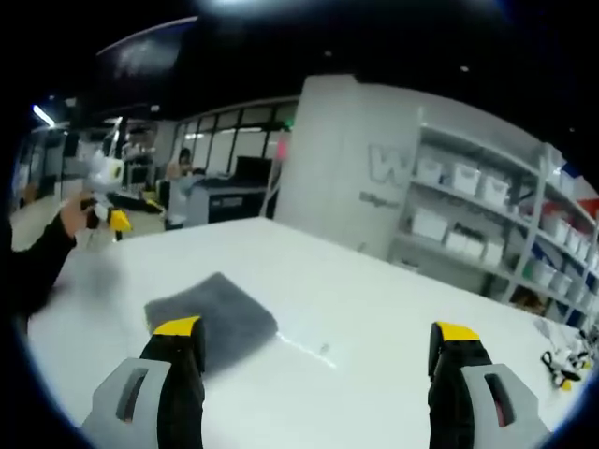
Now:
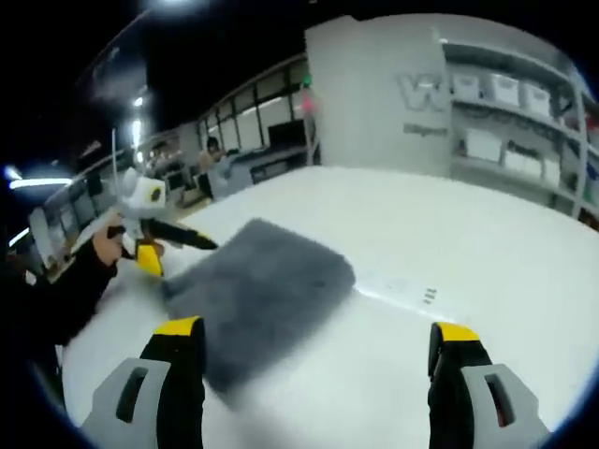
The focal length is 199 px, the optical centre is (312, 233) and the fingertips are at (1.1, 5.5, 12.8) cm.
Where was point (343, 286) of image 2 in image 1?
[267, 334]
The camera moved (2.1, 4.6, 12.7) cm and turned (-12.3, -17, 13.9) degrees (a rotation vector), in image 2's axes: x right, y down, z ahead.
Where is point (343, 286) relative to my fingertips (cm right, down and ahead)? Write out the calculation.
In image 1: (267, 334)
Lens distortion: too large to triangulate
Estimated depth ≈ 20.5 cm
Right of the camera ≈ 3.2 cm
Down from the camera ≈ 5.7 cm
Offset = (right, down, depth) - fingertips = (3.2, 5.7, 20.5) - (1.1, 5.5, 12.8) = (2.1, 0.2, 7.7) cm
Would the fingertips close on that exact spot? no
